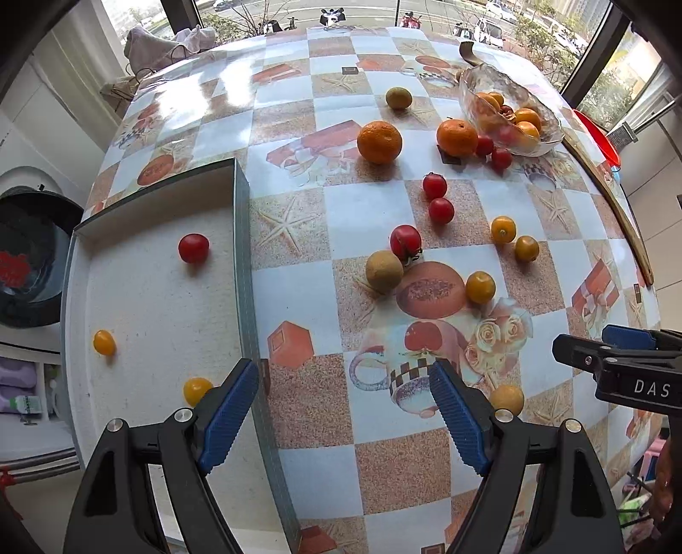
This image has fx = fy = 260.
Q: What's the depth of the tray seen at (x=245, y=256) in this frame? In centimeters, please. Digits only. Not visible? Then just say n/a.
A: 17.0
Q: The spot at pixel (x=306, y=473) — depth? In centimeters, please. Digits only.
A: 15.0
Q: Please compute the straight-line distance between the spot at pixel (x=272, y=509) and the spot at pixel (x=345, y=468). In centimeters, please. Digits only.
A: 6.8
